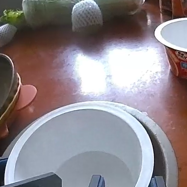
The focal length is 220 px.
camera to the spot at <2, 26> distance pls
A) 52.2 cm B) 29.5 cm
A
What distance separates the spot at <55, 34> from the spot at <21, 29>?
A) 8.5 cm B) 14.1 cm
B
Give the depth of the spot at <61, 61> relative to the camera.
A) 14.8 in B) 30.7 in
A
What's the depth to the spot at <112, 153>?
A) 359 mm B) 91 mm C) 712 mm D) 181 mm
D
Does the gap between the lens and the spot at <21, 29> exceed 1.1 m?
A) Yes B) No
B
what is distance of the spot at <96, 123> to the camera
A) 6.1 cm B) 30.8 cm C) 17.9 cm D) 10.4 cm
C
